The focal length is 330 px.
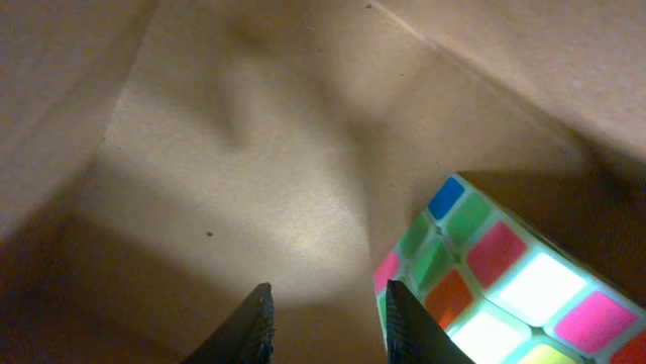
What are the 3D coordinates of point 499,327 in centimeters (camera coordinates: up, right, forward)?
(-3.9, 4.7, 8.6)

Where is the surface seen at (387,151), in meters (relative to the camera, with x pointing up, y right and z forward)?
(0.012, 0.026, 0.129)

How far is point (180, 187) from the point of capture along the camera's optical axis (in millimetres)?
137

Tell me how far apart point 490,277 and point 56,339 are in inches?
7.09

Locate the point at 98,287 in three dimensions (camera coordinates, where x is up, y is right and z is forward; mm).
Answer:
(-51, -105, 154)

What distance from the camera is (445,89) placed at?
0.121 meters

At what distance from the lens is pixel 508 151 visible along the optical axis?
0.127 m

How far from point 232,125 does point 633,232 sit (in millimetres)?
167

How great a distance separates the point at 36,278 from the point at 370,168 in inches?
6.24

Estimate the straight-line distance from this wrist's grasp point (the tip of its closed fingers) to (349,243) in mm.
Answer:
50

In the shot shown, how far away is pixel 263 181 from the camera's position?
0.135 metres

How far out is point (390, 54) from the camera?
11.8 centimetres

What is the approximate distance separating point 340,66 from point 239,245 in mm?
86

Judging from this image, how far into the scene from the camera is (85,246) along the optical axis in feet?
0.483

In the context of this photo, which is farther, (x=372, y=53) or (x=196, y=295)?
(x=196, y=295)

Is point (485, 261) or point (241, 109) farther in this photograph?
point (241, 109)

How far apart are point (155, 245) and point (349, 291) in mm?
90

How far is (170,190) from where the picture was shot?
0.138 m

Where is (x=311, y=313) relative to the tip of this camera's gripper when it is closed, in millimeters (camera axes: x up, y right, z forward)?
(-28, -4, 60)

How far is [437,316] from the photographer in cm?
9.6

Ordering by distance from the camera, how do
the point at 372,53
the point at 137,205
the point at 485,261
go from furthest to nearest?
the point at 137,205, the point at 372,53, the point at 485,261

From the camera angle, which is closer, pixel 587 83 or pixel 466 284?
pixel 587 83

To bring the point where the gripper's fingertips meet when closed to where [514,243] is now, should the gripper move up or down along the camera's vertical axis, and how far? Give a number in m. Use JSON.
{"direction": "up", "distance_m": 0.018}

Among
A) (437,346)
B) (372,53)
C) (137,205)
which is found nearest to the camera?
(437,346)

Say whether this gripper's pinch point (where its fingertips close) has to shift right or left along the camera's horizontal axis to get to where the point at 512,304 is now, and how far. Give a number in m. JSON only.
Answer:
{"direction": "right", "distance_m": 0.050}

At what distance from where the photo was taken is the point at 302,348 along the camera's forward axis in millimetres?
161

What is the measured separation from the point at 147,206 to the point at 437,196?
0.399 ft
